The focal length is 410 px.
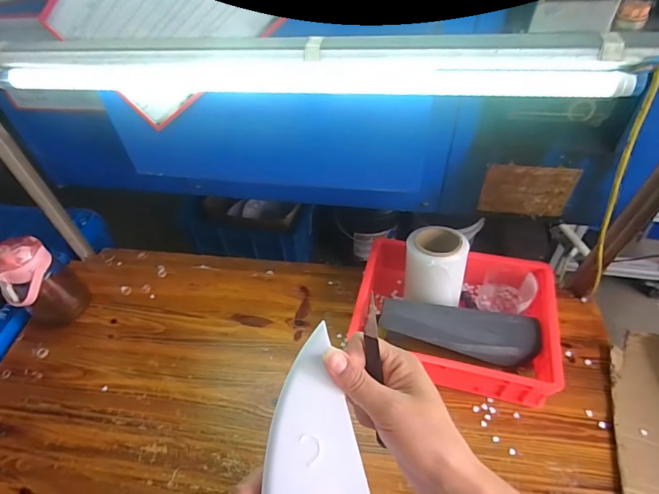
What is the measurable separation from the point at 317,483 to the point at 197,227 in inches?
58.65

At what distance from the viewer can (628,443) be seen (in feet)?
2.224

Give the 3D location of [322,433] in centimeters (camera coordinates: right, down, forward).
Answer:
(-0.6, 12.8, 28.5)

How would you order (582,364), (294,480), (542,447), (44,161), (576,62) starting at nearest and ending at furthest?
(294,480) → (576,62) → (542,447) → (582,364) → (44,161)

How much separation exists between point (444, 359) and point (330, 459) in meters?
0.478

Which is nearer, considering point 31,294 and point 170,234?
point 31,294

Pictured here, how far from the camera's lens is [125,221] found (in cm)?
149.1

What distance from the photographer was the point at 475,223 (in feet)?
5.469

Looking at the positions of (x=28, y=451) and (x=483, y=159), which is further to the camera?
(x=483, y=159)

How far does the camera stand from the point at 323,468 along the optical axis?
0.278 metres

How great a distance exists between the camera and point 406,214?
5.612ft

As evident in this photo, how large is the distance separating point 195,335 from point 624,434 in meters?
0.769

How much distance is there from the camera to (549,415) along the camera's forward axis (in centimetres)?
72.0

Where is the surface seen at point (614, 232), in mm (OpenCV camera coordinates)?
(483, -25, 743)

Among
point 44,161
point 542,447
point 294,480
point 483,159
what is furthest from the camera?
point 44,161

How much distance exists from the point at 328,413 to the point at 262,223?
1.427 m

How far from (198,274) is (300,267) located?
23.8 centimetres

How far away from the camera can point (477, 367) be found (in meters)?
0.703

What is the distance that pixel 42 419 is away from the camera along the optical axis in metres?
0.743

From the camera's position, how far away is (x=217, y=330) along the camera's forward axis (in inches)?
33.58

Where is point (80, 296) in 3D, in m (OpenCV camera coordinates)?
(-0.567, 0.113, 0.907)

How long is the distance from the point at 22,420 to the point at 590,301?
1.114 metres
